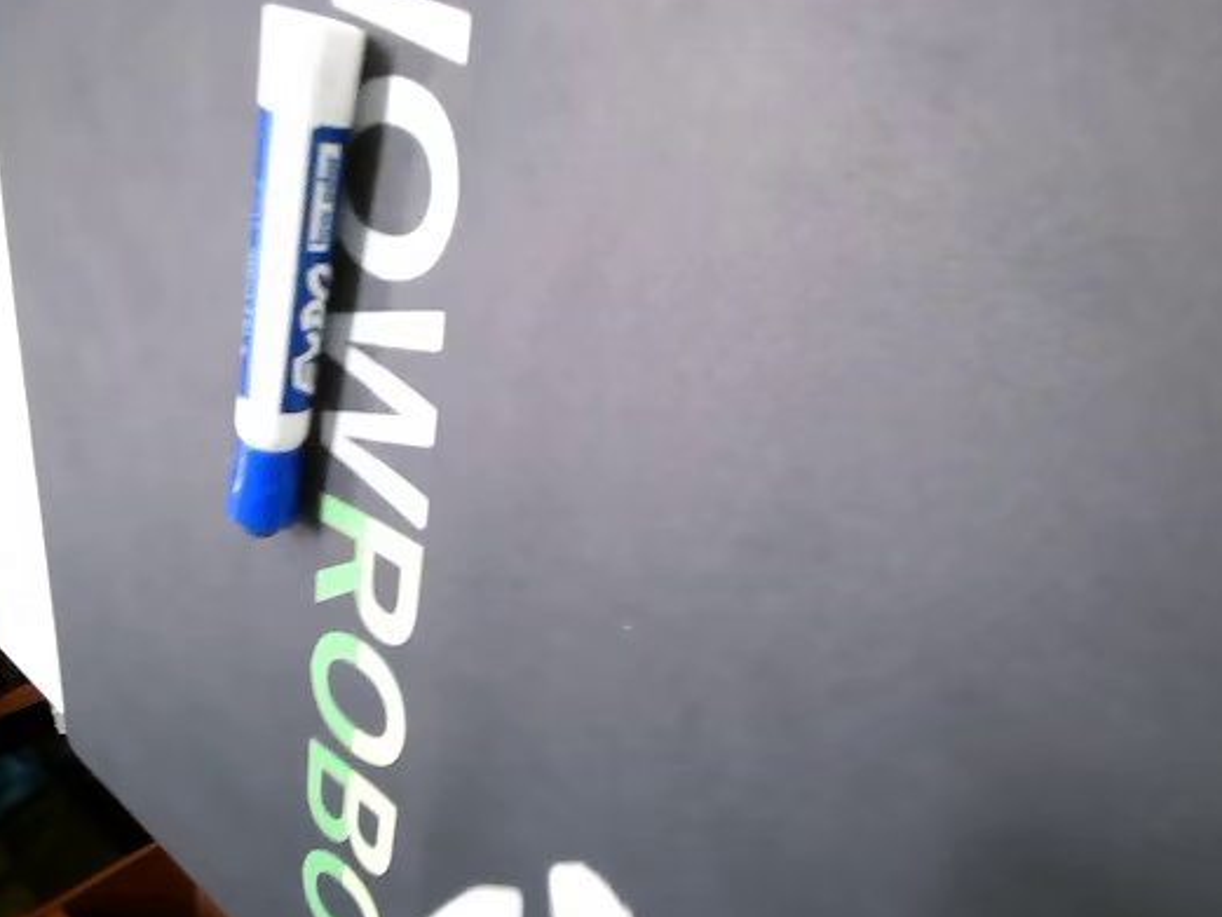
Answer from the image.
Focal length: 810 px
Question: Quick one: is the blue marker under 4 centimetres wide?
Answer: Yes

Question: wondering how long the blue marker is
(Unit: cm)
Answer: 11.3 centimetres

